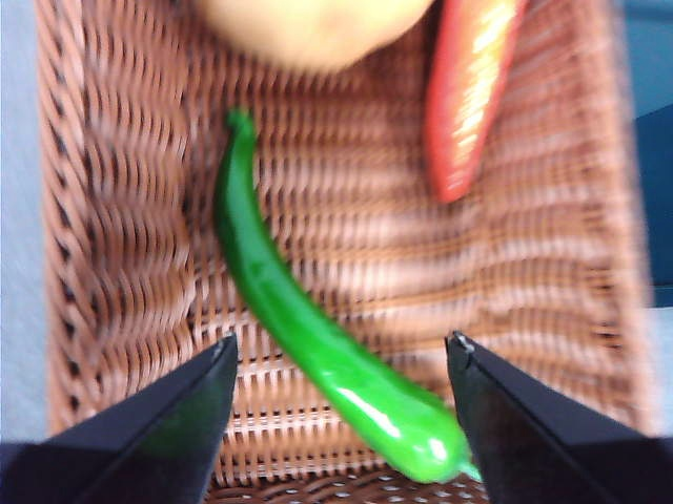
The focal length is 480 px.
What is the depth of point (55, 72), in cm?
13.9
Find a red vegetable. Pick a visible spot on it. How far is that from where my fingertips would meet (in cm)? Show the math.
Where the fingertips would meet: at (344, 349), depth ≈ 13.3 cm
Red vegetable: at (471, 89), depth ≈ 19.7 cm
Forward = object depth − fingertip depth = 19.7 − 13.3 = 6.4 cm
Right of the fingertips ≈ 5.2 cm
Down from the fingertips ≈ -9.4 cm
Total distance = √(forward² + right² + down²) = √(6.4² + 5.2² + (-9.4)²) = 12.5 cm
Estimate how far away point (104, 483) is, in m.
0.069
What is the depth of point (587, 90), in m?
0.186
